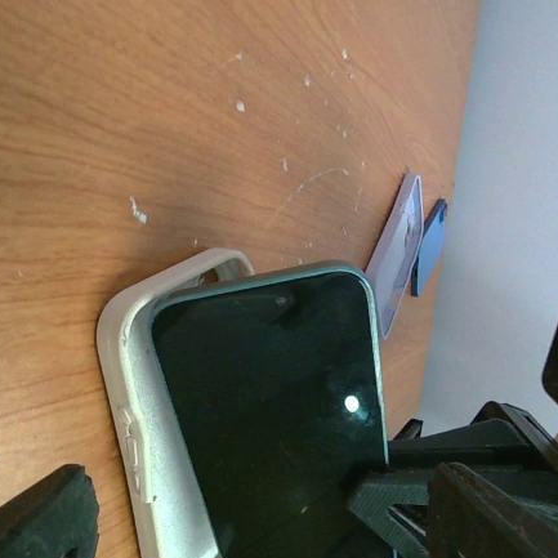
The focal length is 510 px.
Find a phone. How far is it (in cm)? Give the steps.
Pixel: (268, 357)
Opposite edges: (189, 451), (382, 415)
Apparent span = sqrt((382 - 189)^2 + (451 - 415)^2) = 196 px
True span ≈ 6.8 cm
Depth = focal length * true span / apparent span = 510 * 6.8 / 196 = 17.7 cm
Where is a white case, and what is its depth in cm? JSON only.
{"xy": [177, 544], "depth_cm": 20.9}
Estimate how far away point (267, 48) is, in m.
0.214
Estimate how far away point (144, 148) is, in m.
0.158
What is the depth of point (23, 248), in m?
0.126
